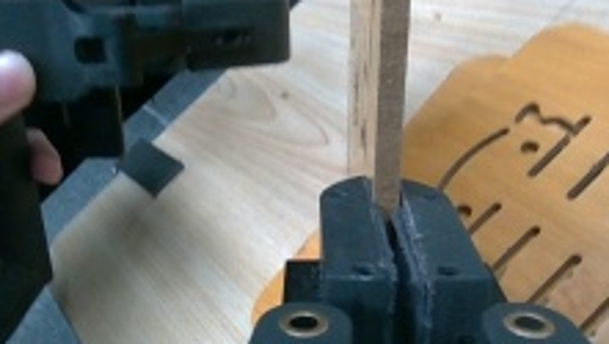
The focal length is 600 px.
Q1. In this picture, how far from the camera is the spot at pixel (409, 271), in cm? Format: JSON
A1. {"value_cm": 8.2}

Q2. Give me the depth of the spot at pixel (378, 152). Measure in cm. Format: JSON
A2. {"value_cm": 9.5}

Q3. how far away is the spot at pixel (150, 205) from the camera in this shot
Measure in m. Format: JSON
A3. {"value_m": 0.285}

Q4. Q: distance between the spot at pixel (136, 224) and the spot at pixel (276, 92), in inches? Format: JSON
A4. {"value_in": 3.6}

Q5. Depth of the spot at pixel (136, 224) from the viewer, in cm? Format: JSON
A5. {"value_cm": 28.1}

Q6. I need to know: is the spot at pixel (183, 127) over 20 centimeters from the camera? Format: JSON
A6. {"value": true}

